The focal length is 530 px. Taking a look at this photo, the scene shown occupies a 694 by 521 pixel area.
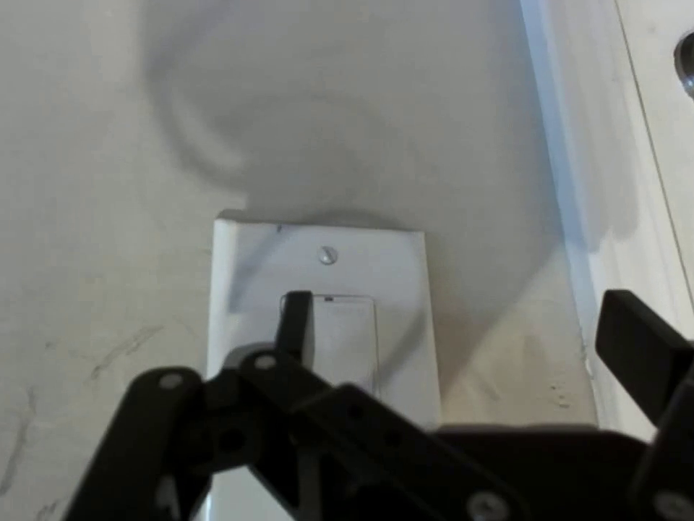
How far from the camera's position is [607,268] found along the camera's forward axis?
0.708 feet

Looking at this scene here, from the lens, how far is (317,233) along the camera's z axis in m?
0.19

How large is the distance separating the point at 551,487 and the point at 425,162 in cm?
15.7

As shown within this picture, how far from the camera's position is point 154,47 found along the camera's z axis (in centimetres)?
20.3

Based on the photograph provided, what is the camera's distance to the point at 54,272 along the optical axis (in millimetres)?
171

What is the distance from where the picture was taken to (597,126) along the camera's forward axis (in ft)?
0.78

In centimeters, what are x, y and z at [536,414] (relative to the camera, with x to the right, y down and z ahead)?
(7.1, 5.8, 19.6)

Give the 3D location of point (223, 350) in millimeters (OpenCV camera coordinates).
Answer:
(-40, 29, 173)

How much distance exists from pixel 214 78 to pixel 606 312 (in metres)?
0.16

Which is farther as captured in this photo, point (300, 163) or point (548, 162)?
point (548, 162)

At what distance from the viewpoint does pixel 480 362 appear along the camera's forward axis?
0.648 ft

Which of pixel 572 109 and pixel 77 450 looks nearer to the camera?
pixel 77 450

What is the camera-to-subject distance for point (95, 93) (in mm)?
192

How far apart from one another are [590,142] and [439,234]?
86mm

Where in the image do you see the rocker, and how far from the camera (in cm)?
(347, 340), 18.1 cm

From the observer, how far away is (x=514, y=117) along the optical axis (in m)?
0.24

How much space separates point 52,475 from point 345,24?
200mm

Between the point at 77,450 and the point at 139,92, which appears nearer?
the point at 77,450
